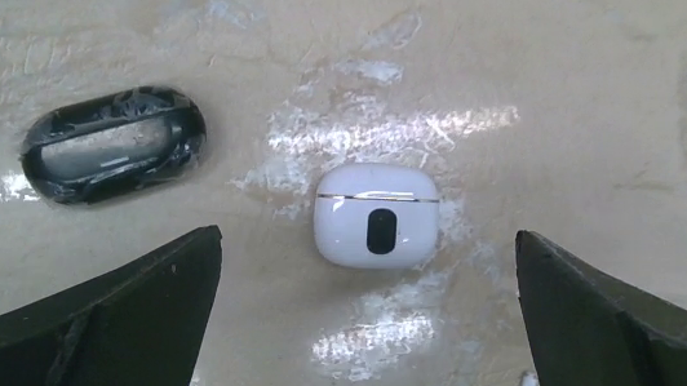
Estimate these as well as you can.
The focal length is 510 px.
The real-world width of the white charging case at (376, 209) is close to 5.2 cm.
